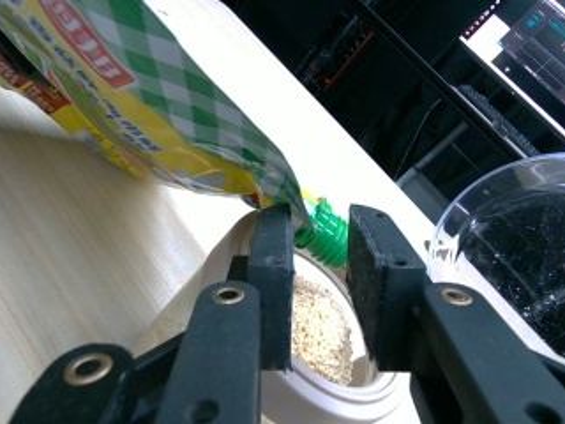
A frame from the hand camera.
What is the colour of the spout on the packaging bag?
Green.
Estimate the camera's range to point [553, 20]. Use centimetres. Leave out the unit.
147.8
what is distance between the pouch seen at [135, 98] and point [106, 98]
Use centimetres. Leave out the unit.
1.5
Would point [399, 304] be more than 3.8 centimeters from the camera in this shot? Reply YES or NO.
YES
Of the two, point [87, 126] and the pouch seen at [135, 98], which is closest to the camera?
pouch seen at [135, 98]
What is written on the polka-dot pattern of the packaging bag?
The pattern is checked, not polka-dot.
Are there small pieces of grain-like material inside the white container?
Yes, the white container holds small grain-like pieces.
